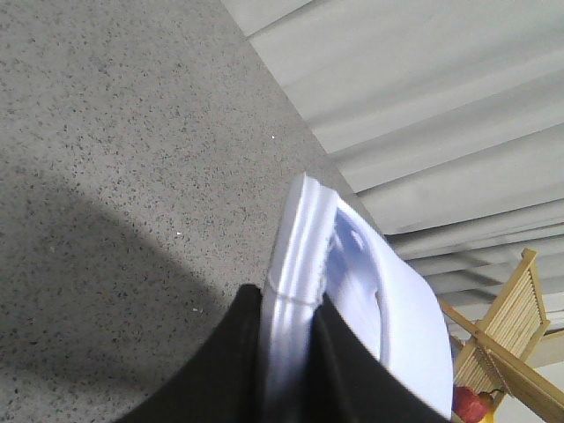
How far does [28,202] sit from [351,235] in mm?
197

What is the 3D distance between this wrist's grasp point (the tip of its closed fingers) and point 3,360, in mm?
176

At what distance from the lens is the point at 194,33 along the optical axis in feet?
1.488

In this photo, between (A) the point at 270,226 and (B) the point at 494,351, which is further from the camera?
(B) the point at 494,351

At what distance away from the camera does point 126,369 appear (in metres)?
0.276

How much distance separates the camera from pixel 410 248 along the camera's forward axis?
40.64 inches

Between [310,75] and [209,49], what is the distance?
19.6cm

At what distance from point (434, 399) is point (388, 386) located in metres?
0.058

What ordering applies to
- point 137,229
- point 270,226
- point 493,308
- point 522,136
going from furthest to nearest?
point 493,308 > point 522,136 > point 270,226 > point 137,229

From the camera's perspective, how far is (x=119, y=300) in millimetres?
284

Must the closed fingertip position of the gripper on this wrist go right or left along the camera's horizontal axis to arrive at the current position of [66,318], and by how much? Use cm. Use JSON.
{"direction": "left", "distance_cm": 12.3}

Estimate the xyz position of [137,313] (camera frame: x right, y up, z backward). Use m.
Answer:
(-0.098, -0.080, -0.294)

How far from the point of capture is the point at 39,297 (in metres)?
0.240

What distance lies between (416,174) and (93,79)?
64.7 centimetres

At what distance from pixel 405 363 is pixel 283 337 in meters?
0.045

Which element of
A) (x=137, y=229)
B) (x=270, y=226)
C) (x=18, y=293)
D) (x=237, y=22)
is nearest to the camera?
(x=18, y=293)

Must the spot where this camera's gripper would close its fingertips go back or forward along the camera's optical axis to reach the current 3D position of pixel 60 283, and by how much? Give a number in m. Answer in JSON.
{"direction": "forward", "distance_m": 0.136}

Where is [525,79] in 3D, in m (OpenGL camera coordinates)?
(0.330, 0.155, -0.596)

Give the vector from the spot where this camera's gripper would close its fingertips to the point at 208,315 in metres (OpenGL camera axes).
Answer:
(-0.061, -0.067, -0.241)

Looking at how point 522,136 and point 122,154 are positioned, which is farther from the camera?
point 522,136

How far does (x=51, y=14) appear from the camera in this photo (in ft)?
0.968

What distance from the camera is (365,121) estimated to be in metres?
0.677

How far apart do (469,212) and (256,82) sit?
550mm

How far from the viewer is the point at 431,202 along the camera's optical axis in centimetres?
84.8

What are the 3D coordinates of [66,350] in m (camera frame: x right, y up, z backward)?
(-0.121, -0.088, -0.246)

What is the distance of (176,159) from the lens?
374mm

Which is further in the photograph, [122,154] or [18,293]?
[122,154]
